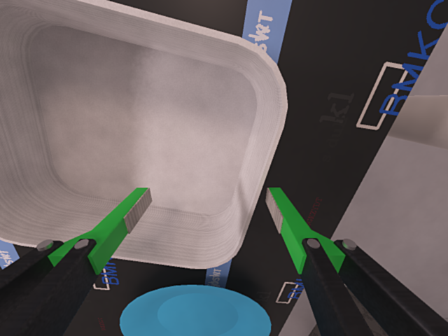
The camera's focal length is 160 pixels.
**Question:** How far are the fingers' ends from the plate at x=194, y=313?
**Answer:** 28.8 cm

